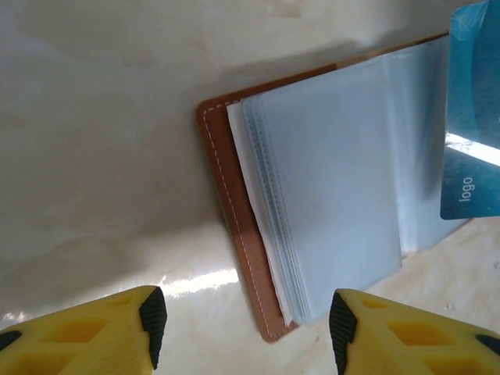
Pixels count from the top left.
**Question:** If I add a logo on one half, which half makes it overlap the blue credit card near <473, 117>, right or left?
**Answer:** right

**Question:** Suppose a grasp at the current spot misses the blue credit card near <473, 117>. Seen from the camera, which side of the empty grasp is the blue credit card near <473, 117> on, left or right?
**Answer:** right

